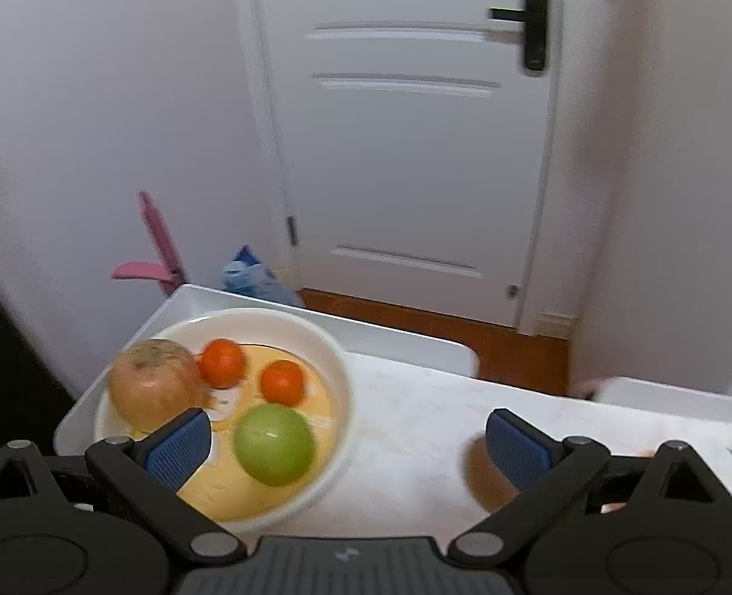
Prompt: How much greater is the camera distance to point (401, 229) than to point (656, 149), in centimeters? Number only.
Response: 64.9

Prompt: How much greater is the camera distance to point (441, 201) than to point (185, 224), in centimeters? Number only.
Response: 17.9

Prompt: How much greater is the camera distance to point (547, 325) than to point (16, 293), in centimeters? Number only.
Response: 76.1

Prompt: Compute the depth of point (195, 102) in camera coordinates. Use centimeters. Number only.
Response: 98.8

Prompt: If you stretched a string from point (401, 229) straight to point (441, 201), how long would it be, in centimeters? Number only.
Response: 16.5

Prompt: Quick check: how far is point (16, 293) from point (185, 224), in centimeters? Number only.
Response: 50.3

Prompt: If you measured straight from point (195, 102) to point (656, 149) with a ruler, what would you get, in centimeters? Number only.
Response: 103.5

